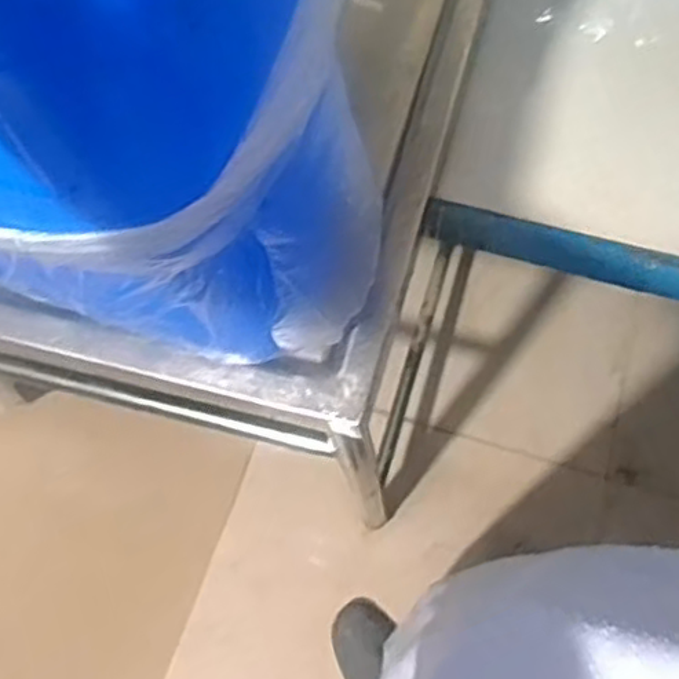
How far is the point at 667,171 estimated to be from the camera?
2.219ft

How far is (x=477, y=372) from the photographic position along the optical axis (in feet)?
4.820

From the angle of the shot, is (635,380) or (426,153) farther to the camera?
(635,380)

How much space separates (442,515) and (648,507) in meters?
0.372

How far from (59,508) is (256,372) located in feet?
3.763

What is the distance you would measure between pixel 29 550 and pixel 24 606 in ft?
0.290

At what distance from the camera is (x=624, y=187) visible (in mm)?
679

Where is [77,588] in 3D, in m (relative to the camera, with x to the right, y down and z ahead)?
(-0.436, 0.413, 1.615)

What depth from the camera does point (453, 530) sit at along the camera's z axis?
1.402m

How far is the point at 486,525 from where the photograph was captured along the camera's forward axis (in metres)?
1.401

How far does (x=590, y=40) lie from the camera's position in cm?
73.7

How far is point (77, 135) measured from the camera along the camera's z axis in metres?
0.331

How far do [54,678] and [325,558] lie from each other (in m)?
0.494

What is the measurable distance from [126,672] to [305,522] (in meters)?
0.404

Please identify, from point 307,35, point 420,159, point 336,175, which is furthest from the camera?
point 420,159

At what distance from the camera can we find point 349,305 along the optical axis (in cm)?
56.1

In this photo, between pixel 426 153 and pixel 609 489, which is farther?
pixel 609 489

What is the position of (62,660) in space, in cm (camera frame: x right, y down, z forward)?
(-44.2, 51.4, 157.7)

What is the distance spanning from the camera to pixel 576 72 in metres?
0.729

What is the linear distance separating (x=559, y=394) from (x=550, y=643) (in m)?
1.208

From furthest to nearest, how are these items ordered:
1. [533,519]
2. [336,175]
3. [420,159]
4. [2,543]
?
[2,543] → [533,519] → [420,159] → [336,175]

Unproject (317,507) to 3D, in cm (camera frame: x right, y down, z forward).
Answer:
(-2.3, 27.8, 150.9)

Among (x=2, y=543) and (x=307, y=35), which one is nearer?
(x=307, y=35)
